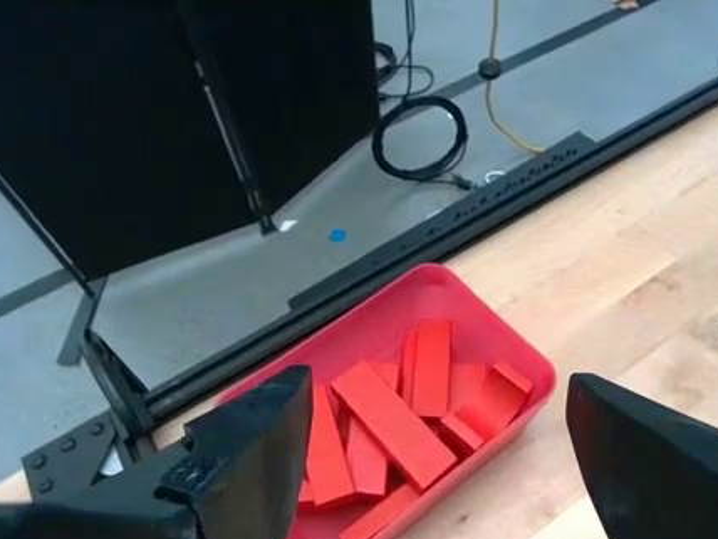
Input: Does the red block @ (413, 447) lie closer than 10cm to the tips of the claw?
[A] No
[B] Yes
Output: [A]
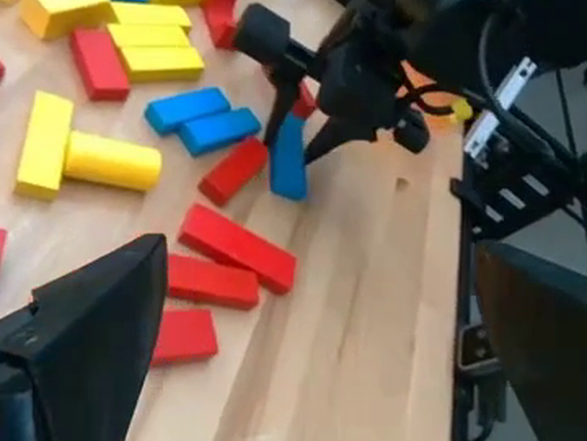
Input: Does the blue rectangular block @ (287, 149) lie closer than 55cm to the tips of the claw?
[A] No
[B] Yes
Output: [B]
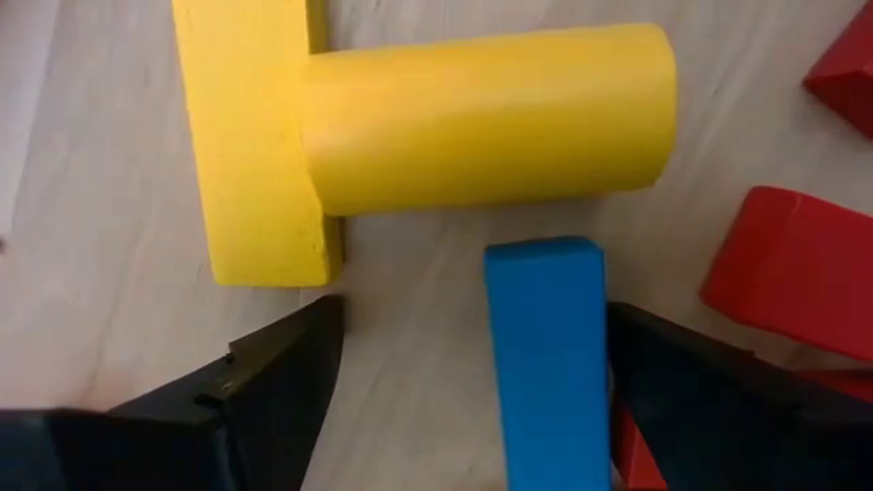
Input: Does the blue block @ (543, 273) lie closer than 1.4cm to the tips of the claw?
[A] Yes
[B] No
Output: [B]
